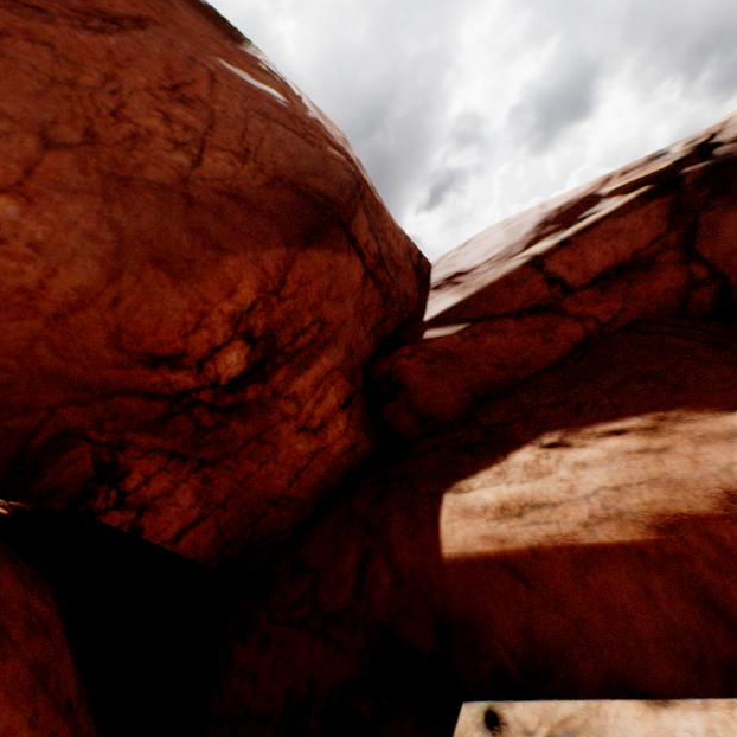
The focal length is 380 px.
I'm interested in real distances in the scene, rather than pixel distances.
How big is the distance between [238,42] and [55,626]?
10.7 metres

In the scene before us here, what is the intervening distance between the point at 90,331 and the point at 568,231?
8.70 meters

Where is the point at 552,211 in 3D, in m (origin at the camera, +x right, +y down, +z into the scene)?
(4.63, -3.95, 9.46)

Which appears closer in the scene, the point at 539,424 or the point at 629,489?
the point at 629,489

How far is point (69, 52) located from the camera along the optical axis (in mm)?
5230

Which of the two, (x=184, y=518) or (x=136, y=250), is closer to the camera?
(x=136, y=250)

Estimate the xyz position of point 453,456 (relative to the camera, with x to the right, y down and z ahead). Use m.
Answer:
(1.39, 1.44, 6.22)

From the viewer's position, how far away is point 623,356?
6381 mm

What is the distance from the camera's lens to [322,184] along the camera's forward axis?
279 inches

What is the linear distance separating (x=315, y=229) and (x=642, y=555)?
21.2 feet

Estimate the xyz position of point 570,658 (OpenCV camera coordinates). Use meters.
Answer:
(2.04, 2.93, 3.85)

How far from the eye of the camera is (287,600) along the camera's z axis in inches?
230

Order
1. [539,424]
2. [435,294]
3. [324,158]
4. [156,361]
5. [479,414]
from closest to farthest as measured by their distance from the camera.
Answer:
[156,361], [539,424], [479,414], [324,158], [435,294]

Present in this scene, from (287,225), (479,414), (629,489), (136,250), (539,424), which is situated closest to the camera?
(629,489)

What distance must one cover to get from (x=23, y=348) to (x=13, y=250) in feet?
4.14

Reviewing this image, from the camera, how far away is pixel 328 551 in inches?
238

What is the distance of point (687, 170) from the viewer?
7.32 m

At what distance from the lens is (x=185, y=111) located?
19.8 feet

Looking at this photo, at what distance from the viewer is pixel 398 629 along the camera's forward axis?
4.63m

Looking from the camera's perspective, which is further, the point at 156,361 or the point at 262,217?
the point at 262,217

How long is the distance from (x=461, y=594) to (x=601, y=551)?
1644mm

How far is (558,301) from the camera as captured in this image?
24.5 feet

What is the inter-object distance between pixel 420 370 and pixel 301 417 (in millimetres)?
2461
